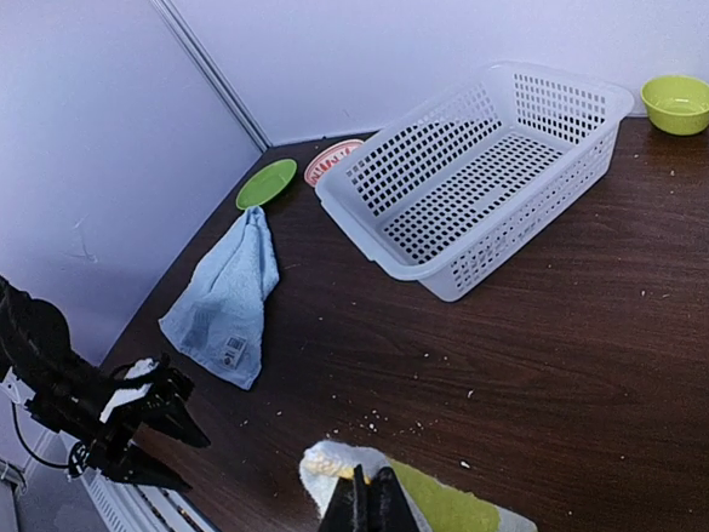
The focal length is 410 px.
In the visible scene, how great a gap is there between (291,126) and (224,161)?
0.196 m

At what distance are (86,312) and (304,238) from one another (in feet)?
1.706

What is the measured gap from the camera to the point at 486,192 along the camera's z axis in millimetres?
516

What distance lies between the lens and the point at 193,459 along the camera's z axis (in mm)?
456

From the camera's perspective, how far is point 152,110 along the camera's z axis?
0.816 meters

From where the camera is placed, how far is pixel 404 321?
0.453 metres

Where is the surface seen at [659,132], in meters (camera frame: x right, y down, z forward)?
(0.422, -0.184, 0.438)

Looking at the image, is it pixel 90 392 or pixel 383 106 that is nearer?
pixel 90 392

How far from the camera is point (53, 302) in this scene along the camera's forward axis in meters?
0.687

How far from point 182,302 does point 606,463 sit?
0.684 meters

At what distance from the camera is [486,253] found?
1.275 ft

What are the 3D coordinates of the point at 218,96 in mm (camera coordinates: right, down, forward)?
(-347, -431, 949)

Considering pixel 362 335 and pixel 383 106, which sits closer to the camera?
pixel 362 335

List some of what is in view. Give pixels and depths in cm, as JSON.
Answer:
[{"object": "pale blue towel", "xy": [226, 296], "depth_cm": 57.7}]

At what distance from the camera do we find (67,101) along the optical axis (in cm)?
65.7

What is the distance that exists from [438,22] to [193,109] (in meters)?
0.622

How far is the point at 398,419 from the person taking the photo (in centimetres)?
37.8
